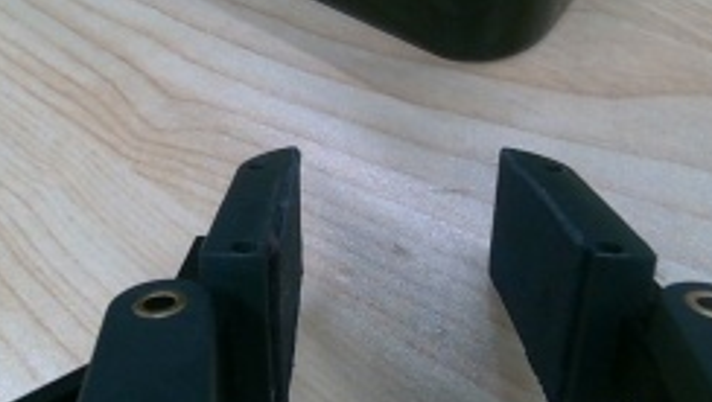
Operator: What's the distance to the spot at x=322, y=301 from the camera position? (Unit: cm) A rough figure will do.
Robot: 11 centimetres
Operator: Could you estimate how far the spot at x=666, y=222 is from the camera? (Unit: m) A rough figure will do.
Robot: 0.11 metres
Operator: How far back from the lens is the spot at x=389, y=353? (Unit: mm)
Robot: 108 millimetres
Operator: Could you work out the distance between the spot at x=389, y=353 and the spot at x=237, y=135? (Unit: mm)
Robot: 56 millimetres
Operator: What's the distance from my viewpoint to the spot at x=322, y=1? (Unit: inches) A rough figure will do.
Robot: 6 inches
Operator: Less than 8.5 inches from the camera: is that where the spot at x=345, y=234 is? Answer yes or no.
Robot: Yes
